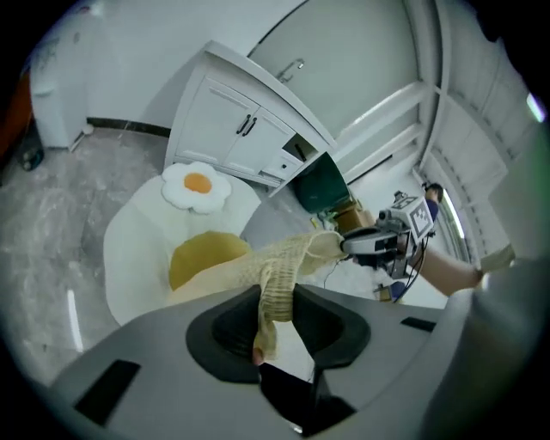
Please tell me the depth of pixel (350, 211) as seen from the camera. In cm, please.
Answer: Approximately 207 centimetres.
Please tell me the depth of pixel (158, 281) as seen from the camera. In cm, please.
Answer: Approximately 32 centimetres.
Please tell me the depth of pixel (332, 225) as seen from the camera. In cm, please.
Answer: Approximately 206 centimetres.
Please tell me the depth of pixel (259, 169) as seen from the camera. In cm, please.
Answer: Approximately 94 centimetres.
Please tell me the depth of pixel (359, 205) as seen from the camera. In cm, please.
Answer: Approximately 220 centimetres.
